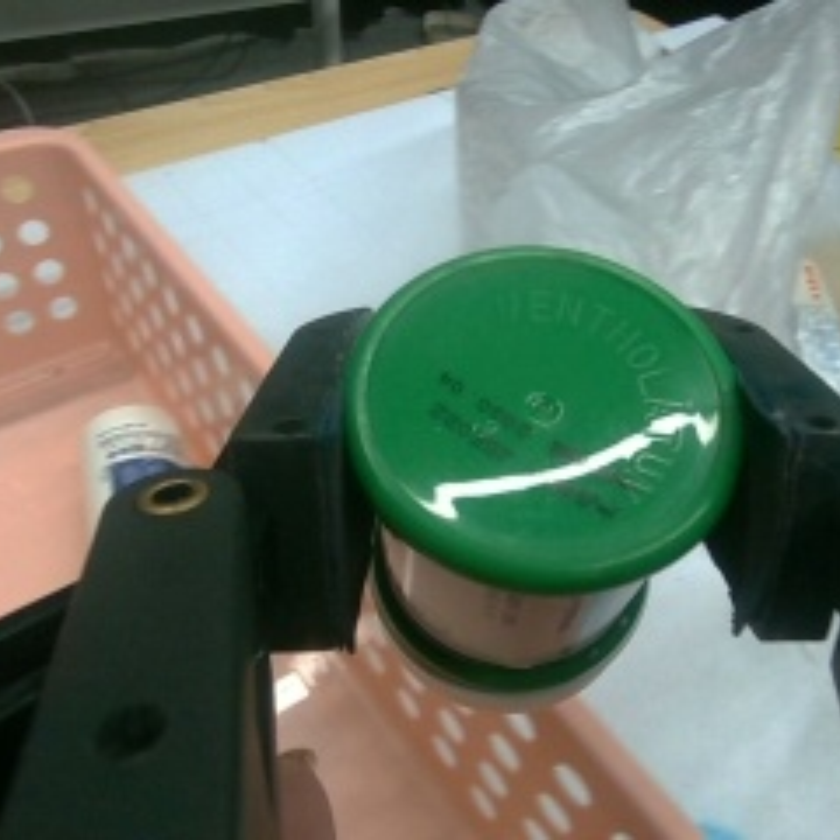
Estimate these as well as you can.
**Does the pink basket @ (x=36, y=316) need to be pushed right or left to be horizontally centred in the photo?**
right

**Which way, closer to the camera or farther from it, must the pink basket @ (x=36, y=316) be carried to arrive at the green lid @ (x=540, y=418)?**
closer

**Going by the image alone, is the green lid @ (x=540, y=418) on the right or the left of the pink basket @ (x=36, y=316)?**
right

